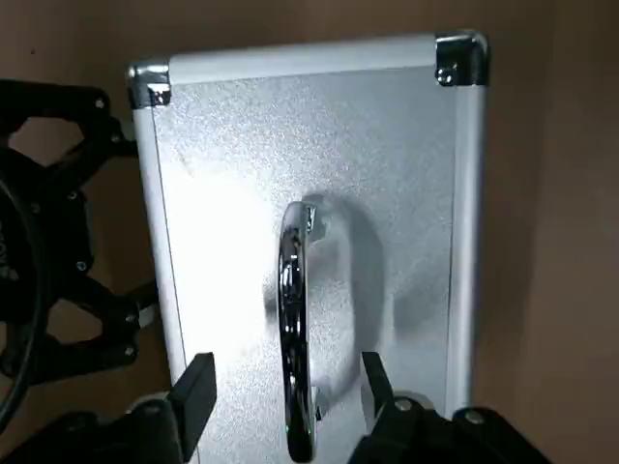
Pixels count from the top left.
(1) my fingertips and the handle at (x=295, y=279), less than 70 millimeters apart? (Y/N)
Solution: Y.
